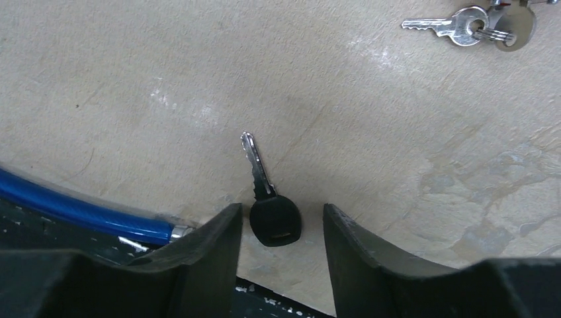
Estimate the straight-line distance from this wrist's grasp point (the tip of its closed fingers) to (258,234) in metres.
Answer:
0.020

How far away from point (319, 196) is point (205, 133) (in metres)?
0.066

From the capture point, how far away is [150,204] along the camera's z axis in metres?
0.160

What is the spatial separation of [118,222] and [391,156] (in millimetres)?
148

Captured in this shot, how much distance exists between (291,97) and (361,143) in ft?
0.131

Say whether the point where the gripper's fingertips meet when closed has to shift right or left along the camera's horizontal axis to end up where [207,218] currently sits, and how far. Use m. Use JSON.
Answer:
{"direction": "left", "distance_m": 0.042}

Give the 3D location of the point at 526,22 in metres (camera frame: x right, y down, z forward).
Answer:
(0.087, -0.051, 0.103)

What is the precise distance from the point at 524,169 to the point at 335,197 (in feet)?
0.297

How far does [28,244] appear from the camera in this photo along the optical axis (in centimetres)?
17.3

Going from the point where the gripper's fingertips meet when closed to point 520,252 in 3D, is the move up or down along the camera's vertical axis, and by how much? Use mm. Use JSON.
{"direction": "down", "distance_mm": 22}

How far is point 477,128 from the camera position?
0.131 metres

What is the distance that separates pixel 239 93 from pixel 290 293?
121mm

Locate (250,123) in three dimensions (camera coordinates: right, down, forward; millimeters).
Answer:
(-17, -19, 139)

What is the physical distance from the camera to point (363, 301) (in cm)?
7.2

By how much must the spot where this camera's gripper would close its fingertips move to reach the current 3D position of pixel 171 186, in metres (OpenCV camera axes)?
(-0.060, -0.013, 0.007)

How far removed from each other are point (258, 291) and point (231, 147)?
91 mm

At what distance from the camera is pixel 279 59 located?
128 mm

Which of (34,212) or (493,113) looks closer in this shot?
(493,113)

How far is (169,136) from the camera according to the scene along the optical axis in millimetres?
145

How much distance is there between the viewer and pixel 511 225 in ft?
0.481

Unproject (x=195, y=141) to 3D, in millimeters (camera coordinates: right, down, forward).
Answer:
(-46, -11, 145)

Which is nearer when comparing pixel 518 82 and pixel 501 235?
pixel 518 82

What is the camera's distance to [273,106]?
0.136 metres

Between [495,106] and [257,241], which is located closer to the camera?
[495,106]

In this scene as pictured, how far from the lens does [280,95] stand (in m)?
0.133
